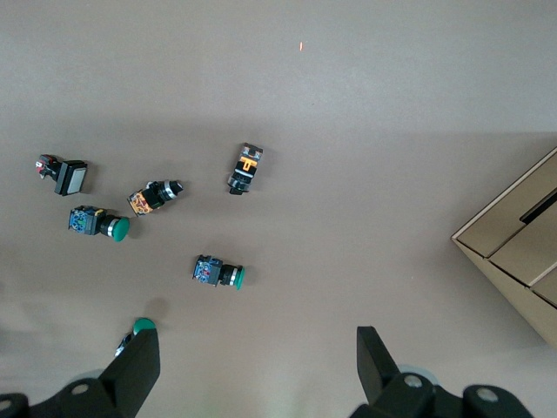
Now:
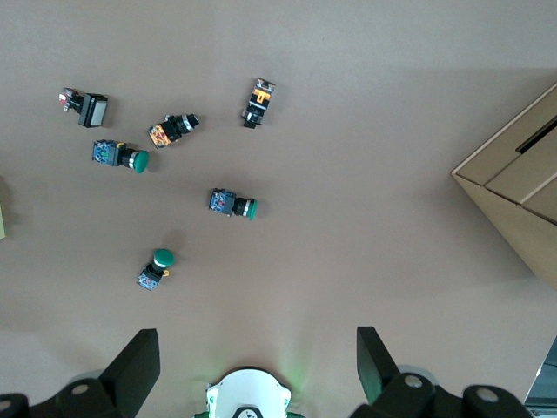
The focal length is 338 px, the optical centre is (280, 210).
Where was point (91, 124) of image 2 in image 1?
[68, 192]
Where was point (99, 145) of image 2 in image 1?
[76, 213]
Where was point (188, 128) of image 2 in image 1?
[170, 195]
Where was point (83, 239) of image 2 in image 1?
[59, 307]
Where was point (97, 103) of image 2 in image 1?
[75, 170]
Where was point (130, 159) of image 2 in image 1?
[109, 228]
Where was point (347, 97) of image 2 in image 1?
[339, 161]
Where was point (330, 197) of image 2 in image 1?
[323, 263]
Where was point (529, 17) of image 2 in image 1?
[525, 83]
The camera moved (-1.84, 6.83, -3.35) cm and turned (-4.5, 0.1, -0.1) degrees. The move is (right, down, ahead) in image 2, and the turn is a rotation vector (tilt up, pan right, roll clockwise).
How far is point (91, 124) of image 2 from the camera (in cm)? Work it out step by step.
Match in image 1: (68, 192)
Lens distortion: small
Without the rotation = (68, 192) rotated by (4.5, -0.1, 0.1) degrees = (66, 165)
Parallax in y = 165 - 124 = 41 px
Pixels from centre = 165 - 210 = -45 px
Depth = (focal length * move down - pixels from centre * move ahead) / parallax = (338 * 6.83 - (-45) * (-3.35)) / 41 = (2308.54 - 150.75) / 41 = 2157.79 / 41 = 52.6 cm
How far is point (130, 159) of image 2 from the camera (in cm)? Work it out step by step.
Match in image 1: (109, 228)
Lens distortion: small
Without the rotation = (109, 228) rotated by (4.5, -0.1, 0.1) degrees = (108, 201)
Parallax in y = 201 - 159 = 42 px
Pixels from centre = 201 - 210 = -9 px
Depth = (focal length * move down - pixels from centre * move ahead) / parallax = (338 * 6.83 - (-9) * (-3.35)) / 42 = (2308.54 - 30.15) / 42 = 2278.39 / 42 = 54.2 cm
